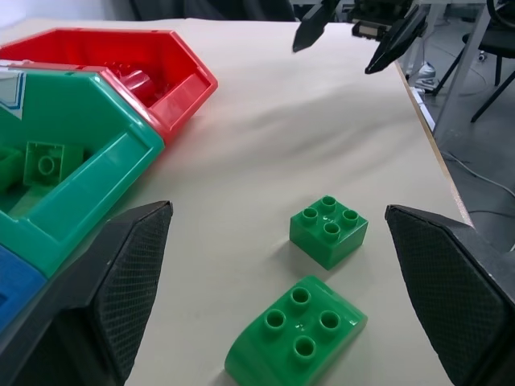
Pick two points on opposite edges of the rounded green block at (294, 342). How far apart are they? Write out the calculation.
Physical span ≈ 3.1 cm
Opposite edges: (262, 313), (323, 368)
Apparent span = √((323 - 262)² + (368 - 313)²) = 82 px
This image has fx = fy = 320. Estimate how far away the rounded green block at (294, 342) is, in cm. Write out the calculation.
Depth = focal length · physical span / apparent span = 320 · 3.1 / 82 = 12.1 cm
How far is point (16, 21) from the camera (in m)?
0.641
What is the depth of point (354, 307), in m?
0.145
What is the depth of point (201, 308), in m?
0.160
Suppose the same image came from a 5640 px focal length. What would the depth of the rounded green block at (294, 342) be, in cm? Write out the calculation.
Depth = focal length · physical span / apparent span = 5640 · 3.1 / 82 = 213.2 cm
